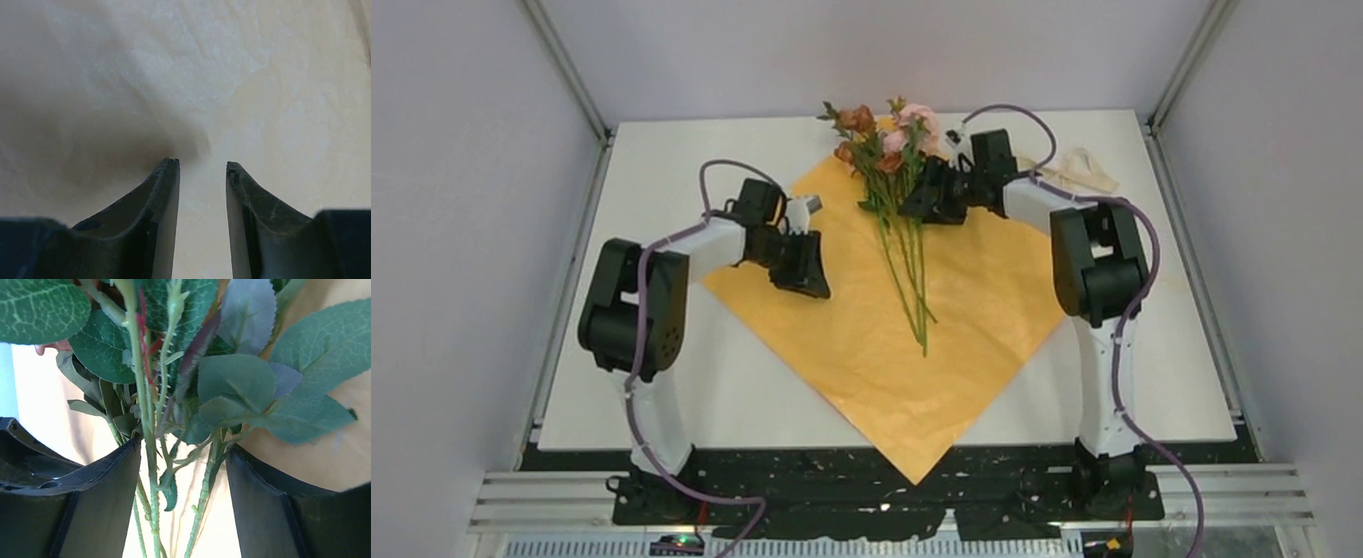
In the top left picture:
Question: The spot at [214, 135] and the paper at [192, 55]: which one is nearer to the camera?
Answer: paper at [192, 55]

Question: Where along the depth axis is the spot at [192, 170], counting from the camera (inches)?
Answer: 6.4

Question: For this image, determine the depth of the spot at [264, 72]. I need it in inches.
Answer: 6.2

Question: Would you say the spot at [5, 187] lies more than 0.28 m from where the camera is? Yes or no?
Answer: no

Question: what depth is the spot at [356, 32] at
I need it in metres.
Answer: 0.182

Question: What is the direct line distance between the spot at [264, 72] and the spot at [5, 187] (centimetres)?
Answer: 12.6

